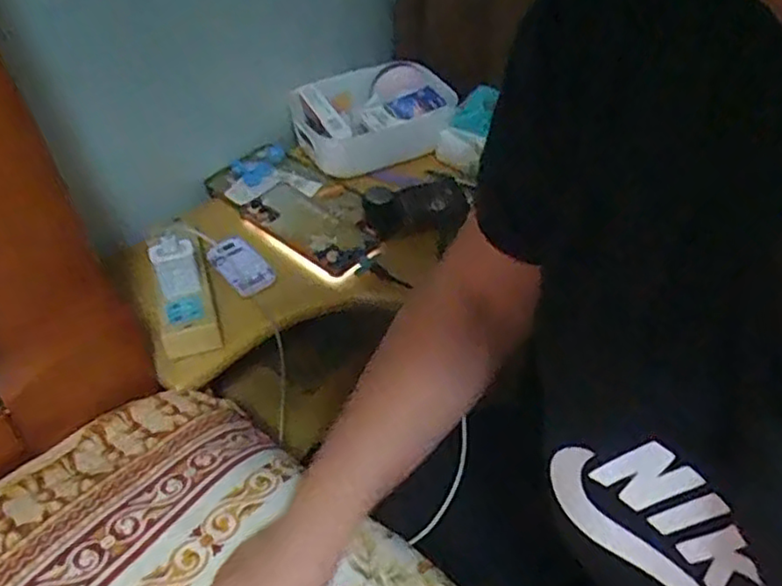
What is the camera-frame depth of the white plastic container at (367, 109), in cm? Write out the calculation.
Edge pixels: (297, 141), (455, 91)
Real size across the line of sight ≈ 22.0 cm
Apparent size = √((455 - 297)² + (141 - 91)²) = 166 px
Focal length ≈ 660 px
Distance from the camera = focal length × real size / apparent size = 660 × 22.0 / 166 = 87.5 cm
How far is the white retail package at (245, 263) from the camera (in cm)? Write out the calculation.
Edge pixels: (218, 242), (264, 290)
Real size across the line of sight ≈ 7.2 cm
Apparent size = √((264 - 218)² + (290 - 242)²) = 66 px
Distance from the camera = focal length × real size / apparent size = 660 × 7.2 / 66 = 72.0 cm
